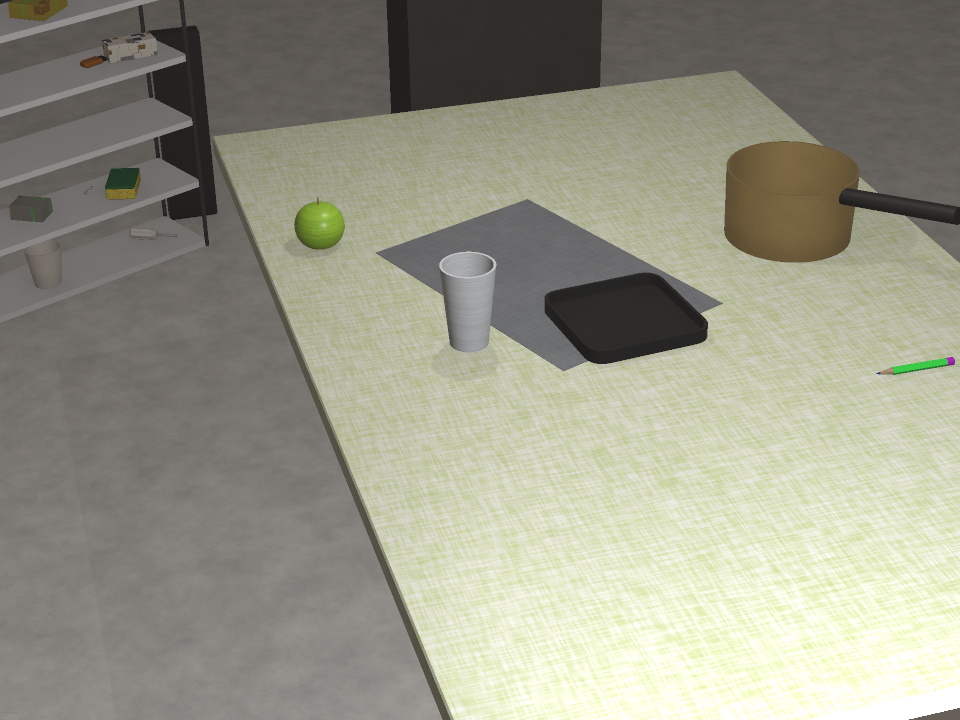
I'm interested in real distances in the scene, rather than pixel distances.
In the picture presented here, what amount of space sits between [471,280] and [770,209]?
1.452 ft

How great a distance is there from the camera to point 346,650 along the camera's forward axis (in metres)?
2.48

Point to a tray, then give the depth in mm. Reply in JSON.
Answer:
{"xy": [625, 318], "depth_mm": 2074}

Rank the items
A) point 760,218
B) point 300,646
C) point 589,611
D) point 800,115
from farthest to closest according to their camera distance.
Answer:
point 800,115, point 300,646, point 760,218, point 589,611

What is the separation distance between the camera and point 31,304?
335.5 centimetres

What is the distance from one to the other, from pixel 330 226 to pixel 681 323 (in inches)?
18.77

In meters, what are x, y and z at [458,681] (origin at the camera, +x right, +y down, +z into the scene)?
(-0.019, 0.285, 1.526)

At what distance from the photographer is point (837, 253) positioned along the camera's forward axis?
2.22 meters

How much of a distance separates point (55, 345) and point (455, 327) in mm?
1462

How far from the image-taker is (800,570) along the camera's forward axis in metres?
1.66

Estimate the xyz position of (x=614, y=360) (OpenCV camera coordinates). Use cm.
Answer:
(15.6, 0.1, 199.1)

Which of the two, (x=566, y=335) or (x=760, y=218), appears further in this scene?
(x=760, y=218)

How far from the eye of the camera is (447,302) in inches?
78.36

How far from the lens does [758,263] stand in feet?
7.21

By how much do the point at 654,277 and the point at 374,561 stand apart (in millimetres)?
768

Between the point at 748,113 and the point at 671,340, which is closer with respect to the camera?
the point at 671,340

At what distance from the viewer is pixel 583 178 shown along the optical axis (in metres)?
2.43

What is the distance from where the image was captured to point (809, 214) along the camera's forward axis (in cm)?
216.3

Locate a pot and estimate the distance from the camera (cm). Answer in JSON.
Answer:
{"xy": [804, 216], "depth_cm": 216.4}
